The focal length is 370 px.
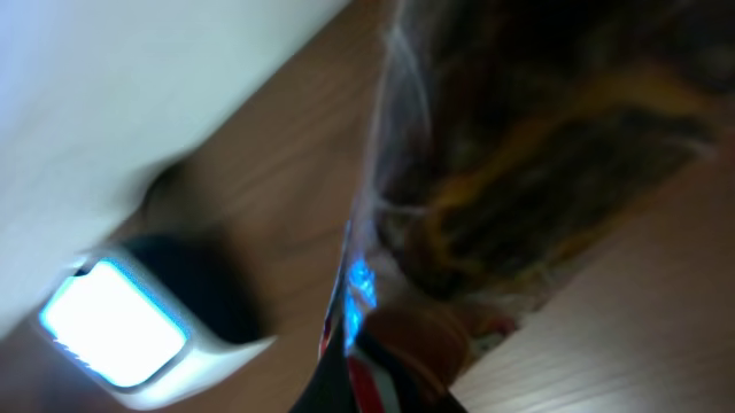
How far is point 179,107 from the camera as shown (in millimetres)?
268

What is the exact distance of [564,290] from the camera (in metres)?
0.199

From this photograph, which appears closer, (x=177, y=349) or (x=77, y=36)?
(x=77, y=36)

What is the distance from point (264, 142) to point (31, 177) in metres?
0.155

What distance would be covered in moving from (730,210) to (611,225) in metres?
0.047

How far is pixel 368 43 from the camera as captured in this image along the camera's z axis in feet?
0.749

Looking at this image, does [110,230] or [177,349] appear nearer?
[177,349]

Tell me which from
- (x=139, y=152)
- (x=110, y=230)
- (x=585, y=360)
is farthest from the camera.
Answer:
(x=110, y=230)

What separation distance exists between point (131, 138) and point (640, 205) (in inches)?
12.67

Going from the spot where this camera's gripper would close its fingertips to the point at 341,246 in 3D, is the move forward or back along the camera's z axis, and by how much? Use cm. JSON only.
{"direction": "forward", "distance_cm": 15.4}

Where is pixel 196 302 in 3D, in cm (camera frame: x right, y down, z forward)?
(-12.2, 7.1, 27.2)

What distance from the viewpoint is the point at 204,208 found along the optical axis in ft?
0.965

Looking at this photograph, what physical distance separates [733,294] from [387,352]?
196 mm

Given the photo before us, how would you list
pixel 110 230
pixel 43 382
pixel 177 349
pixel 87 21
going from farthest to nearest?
pixel 43 382
pixel 110 230
pixel 177 349
pixel 87 21

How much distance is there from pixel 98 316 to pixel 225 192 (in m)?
0.116

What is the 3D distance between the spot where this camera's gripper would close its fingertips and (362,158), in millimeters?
156

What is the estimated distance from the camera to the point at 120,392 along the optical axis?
257 millimetres

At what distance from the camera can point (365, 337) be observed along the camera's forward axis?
0.076m

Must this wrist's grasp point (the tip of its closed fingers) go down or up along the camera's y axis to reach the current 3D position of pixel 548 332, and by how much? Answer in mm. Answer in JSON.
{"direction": "down", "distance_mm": 36}

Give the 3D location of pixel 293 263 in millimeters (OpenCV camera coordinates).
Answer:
(-50, 42, 266)

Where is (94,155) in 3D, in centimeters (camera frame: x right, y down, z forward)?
(-19.2, -3.5, 26.4)

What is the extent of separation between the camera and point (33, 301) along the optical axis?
40.8 cm

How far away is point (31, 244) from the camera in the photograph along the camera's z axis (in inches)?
12.68

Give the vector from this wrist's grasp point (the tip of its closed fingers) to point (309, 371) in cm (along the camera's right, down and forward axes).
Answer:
(-4.0, 8.7, 17.7)

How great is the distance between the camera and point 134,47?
201 mm

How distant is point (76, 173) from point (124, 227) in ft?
0.261

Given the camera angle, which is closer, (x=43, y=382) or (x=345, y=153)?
(x=345, y=153)
